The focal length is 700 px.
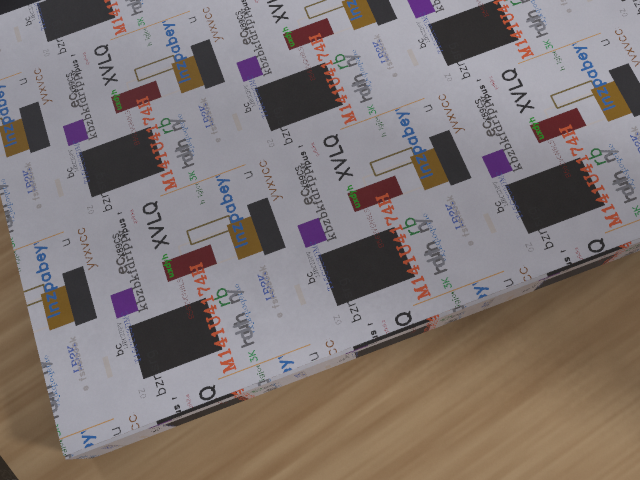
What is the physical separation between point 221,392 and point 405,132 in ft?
0.319

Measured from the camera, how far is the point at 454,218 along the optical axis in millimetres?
213

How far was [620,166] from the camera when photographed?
0.213 metres

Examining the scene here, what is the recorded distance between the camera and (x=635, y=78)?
0.221m

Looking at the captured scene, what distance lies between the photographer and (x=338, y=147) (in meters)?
0.222

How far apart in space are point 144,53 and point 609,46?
5.98 inches

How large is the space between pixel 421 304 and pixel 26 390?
0.429ft

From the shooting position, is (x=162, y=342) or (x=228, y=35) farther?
(x=228, y=35)

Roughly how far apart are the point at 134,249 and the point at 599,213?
0.141 meters

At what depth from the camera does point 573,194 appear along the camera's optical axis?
0.695 ft

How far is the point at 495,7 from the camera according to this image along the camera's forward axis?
0.232 meters

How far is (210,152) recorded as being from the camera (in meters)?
0.225

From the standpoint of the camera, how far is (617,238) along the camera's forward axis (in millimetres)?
207

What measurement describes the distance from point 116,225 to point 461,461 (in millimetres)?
128

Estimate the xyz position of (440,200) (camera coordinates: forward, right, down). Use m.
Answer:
(0.214, 0.037, -0.012)

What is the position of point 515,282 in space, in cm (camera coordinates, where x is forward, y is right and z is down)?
(20.6, 5.7, 1.2)

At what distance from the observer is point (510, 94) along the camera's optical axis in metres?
0.222

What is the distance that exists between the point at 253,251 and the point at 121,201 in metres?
0.046

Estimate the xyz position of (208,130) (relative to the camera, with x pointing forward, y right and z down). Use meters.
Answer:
(0.227, -0.036, -0.035)
